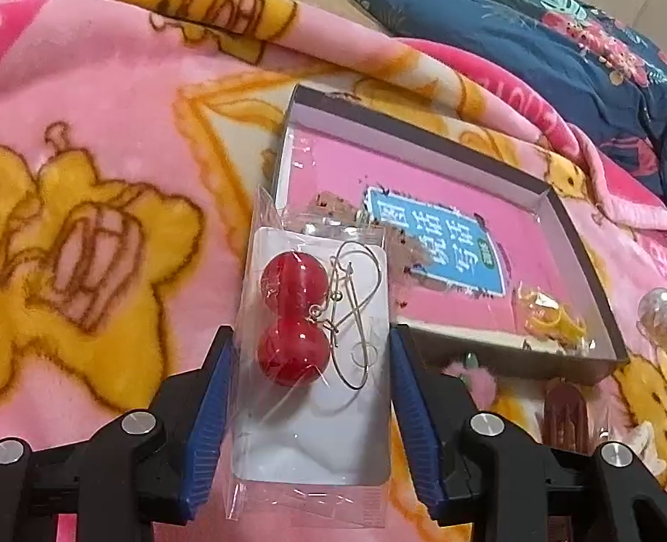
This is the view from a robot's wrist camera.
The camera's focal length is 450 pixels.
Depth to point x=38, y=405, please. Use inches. Roughly 6.4 inches
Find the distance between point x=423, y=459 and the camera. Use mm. Roughly 80 millimetres
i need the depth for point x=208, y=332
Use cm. Roughly 23.6 centimetres
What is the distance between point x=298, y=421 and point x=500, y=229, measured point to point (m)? Roughly 0.366 metres
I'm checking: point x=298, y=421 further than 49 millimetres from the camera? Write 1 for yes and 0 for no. 1
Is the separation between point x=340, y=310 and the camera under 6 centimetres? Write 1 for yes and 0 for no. 0
